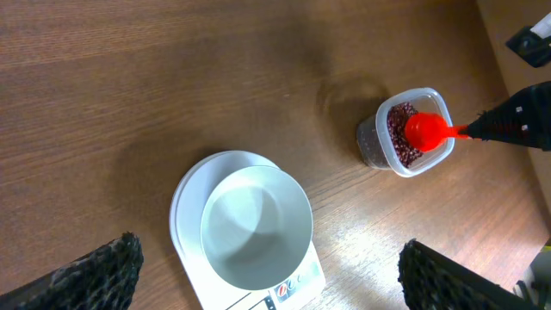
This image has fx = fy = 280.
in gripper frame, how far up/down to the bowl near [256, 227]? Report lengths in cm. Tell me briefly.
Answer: It's 14.2 cm down in the gripper's frame.
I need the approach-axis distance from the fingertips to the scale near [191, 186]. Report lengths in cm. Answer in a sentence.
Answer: Along the tool axis, the scale near [191, 186] sits beyond the tool tip by 17.9 cm.
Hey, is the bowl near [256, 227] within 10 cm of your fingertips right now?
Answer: No
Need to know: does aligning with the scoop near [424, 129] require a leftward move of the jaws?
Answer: No
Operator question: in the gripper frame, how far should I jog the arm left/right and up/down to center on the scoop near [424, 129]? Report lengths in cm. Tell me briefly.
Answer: You'd move 22.2 cm right and 7.7 cm down.
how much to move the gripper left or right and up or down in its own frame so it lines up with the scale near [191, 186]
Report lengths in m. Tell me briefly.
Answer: Move 0.088 m left and 0.086 m down.
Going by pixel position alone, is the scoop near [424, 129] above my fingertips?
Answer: Yes.
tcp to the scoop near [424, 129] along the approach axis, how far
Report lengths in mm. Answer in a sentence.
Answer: The scoop near [424, 129] lies ahead of the gripper tips, along the gripper axis, by 322 mm.
